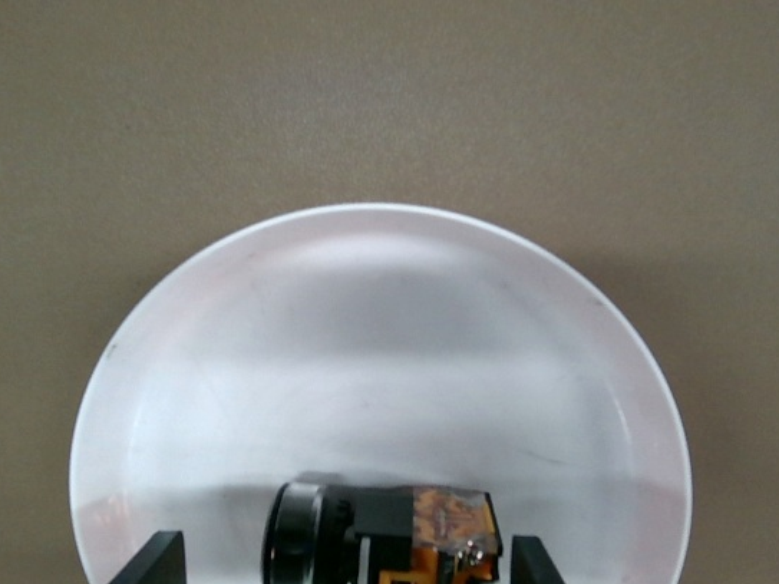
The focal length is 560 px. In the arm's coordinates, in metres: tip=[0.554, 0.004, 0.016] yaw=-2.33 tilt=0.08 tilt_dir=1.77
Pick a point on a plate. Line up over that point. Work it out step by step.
Plate: at (359, 343)
Spot straight below the gripper: (352, 548)
Error right in the image ≈ 0.002 m
Error up in the image ≈ 0.058 m
Image right, in the arm's axes = (cos(yaw), sin(yaw)) = (cos(-2.33), sin(-2.33)) = (-0.688, -0.725)
Image up, in the arm's axes = (-sin(yaw), cos(yaw)) = (0.725, -0.688)
Move = error right × image right + error up × image up = 0.002 × (-0.688, -0.725) + 0.058 × (0.725, -0.688) = (0.041, -0.041) m
New position = tip + move = (0.554, 0.004) + (0.041, -0.041) = (0.595, -0.037) m
Length of the move = √(0.041² + (-0.041)²) = 0.058 m
Lined up to begin with (within 0.02 m)? 0.058 ≥ 0.02, so no
